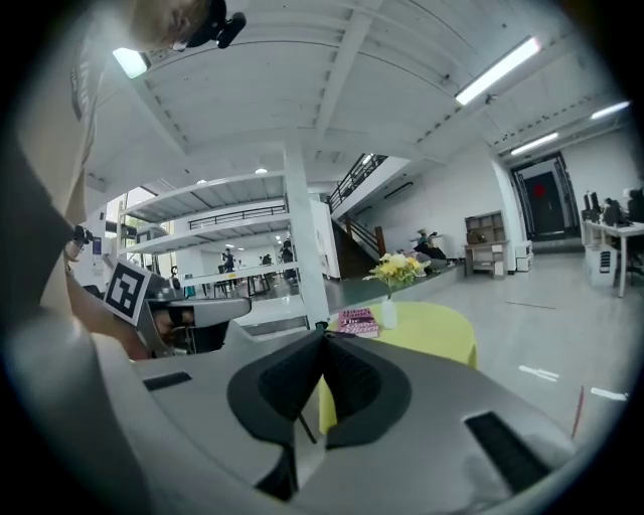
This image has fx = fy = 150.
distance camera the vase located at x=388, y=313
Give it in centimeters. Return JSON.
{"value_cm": 56.1}
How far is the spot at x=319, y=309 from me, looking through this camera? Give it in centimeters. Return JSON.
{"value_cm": 177.6}
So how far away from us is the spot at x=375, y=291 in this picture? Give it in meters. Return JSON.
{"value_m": 2.534}
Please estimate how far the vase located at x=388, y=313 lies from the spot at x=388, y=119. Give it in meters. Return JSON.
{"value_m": 2.709}
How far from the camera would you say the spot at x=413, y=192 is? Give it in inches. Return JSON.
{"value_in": 160.4}
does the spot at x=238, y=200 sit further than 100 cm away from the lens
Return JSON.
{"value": true}
